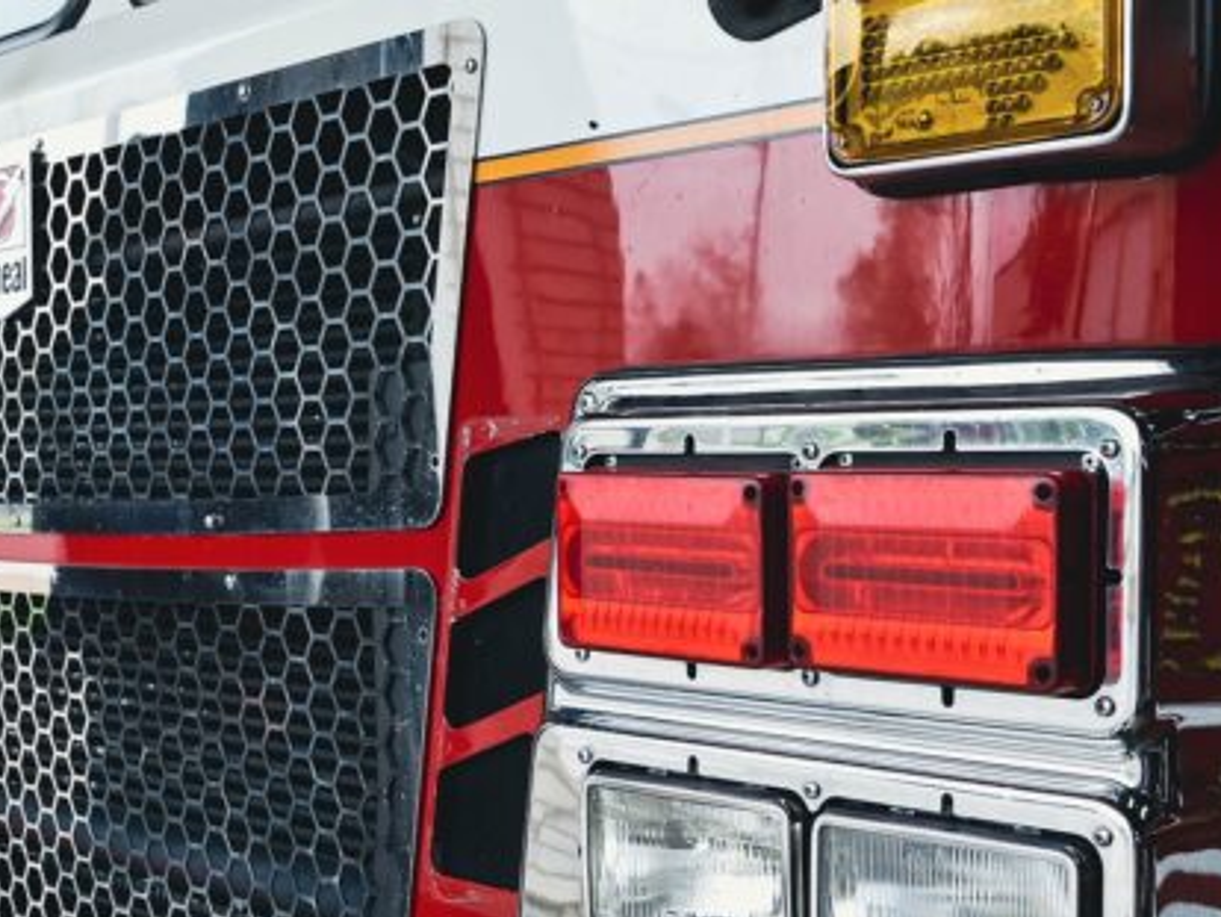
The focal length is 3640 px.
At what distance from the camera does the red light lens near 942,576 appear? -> The camera sees the red light lens near 942,576 at a depth of 1.65 metres.
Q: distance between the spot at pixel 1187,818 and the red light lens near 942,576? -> Measured in 3D, the distance from the spot at pixel 1187,818 to the red light lens near 942,576 is 0.16 metres.
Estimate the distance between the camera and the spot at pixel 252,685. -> The depth of the spot at pixel 252,685 is 2.17 metres.
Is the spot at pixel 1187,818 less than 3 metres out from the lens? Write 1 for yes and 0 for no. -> 1
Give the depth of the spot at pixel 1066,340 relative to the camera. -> The spot at pixel 1066,340 sits 1.66 metres from the camera.
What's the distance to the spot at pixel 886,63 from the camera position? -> The spot at pixel 886,63 appears at a camera distance of 1.68 metres.
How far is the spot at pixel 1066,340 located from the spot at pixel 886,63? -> As the crow flies, the spot at pixel 1066,340 to the spot at pixel 886,63 is 0.16 metres.
